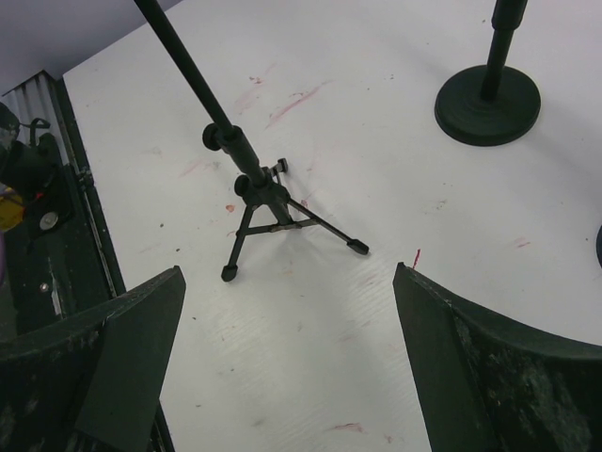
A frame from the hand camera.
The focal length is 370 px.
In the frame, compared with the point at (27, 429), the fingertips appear higher.
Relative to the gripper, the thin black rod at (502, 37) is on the right.
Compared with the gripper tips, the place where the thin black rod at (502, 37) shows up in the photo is higher.
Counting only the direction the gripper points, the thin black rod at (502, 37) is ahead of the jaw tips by 270 mm.
